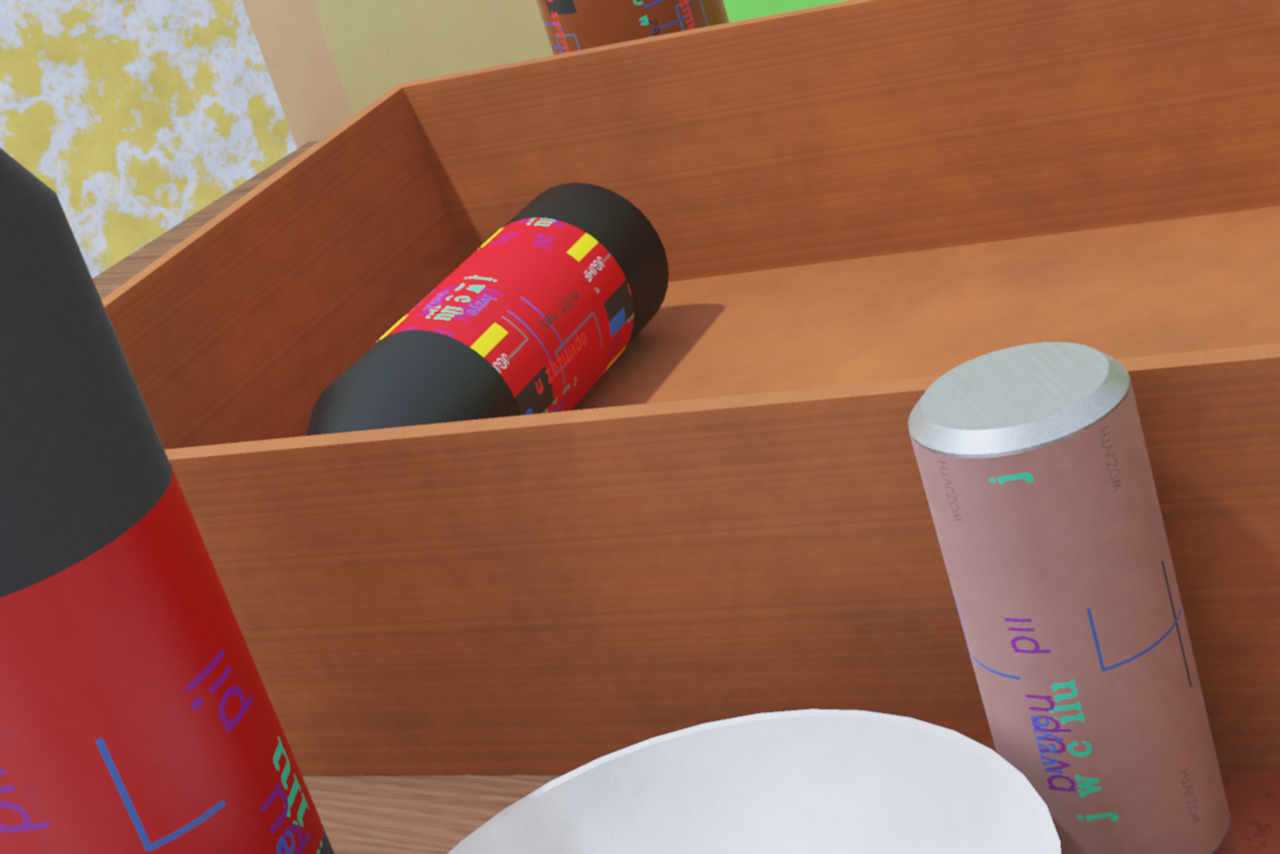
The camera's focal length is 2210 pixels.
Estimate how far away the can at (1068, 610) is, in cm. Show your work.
Physical span ≈ 5.2 cm
Opposite edges: (965, 634), (1177, 585)
Span in the image = √((1177 - 965)² + (634 - 585)²) = 218 px
Distance = focal length × physical span / span in the image = 2210 × 5.2 / 218 = 52.7 cm
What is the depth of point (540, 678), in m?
0.672
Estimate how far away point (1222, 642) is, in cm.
57.1
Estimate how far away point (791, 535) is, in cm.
60.9
